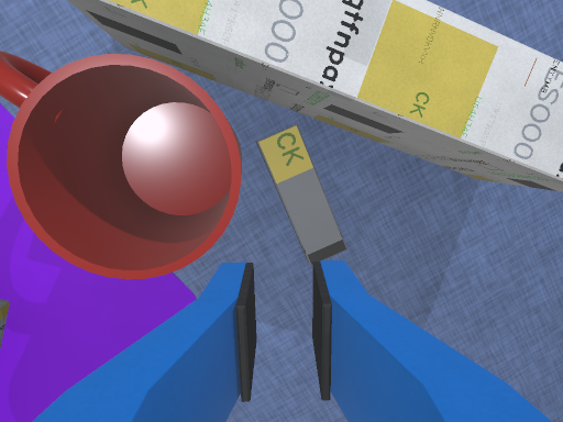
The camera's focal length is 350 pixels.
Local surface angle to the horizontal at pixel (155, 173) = 0 deg
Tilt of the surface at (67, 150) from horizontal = 90 deg
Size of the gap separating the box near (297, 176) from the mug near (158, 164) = 9 millimeters
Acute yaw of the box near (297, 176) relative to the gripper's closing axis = 68 deg
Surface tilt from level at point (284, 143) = 0 deg
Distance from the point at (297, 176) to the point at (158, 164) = 77 millimeters
